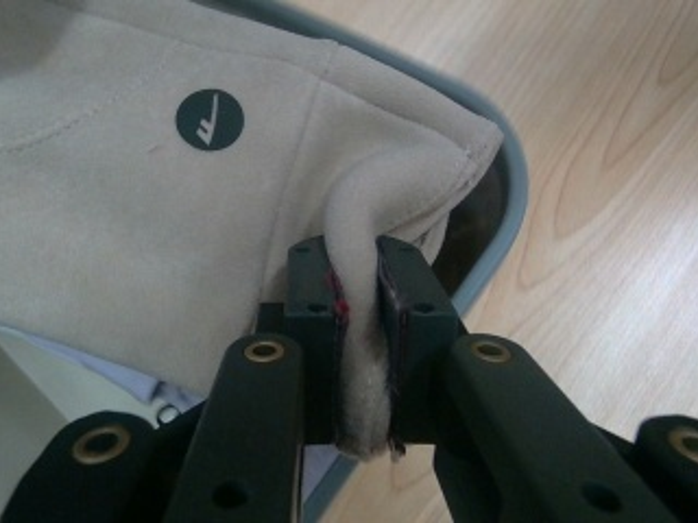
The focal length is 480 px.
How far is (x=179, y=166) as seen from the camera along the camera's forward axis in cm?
12.2

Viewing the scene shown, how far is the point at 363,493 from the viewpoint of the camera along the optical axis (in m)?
0.191

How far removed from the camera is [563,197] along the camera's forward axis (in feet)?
0.717

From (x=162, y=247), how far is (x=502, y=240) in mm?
83

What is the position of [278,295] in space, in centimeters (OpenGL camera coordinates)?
(-1.6, -0.8, -10.7)

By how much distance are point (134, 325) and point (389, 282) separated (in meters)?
0.059

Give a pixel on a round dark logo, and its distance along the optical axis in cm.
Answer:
(210, 120), 12.7 cm

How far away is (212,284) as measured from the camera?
0.109m

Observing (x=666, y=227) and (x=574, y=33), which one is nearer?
(x=666, y=227)

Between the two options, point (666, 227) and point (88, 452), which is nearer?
point (88, 452)

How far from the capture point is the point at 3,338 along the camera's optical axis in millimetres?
228

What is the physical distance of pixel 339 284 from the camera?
0.303ft

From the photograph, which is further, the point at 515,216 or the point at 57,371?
the point at 57,371

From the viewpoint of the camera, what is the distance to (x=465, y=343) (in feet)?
0.246

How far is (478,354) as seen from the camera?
0.238 feet

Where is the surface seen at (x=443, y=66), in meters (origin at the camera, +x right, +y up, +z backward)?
(0.048, 0.100, -0.247)

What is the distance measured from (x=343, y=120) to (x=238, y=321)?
0.057 meters

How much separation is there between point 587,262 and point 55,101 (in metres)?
0.206
